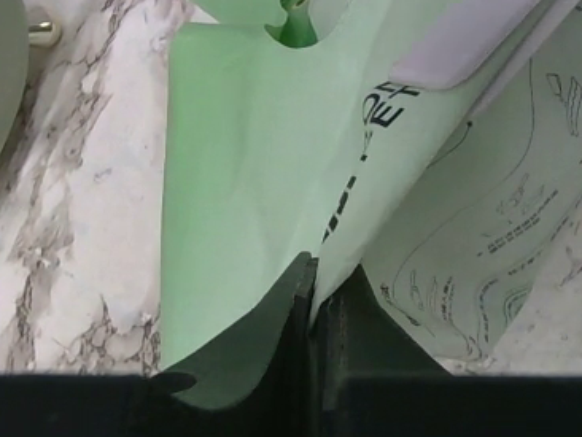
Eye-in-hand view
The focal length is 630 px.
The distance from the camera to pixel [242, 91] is seventeen centimetres.
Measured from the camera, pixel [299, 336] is ten centimetres away.
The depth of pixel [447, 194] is seventeen centimetres.
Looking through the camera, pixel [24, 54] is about thirty-seven centimetres away.
